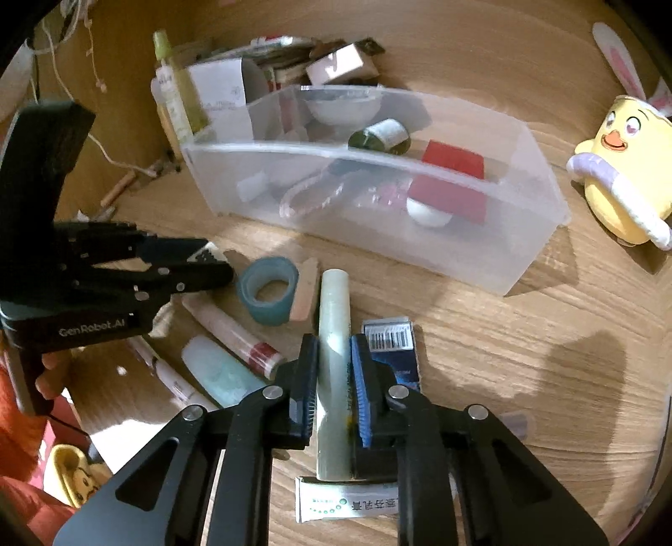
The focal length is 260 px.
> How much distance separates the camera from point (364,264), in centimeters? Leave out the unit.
17.1
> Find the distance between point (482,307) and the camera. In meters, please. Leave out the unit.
0.141
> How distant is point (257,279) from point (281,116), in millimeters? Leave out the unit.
200
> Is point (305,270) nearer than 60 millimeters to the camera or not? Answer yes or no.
No
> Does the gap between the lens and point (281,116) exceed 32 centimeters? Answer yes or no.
No
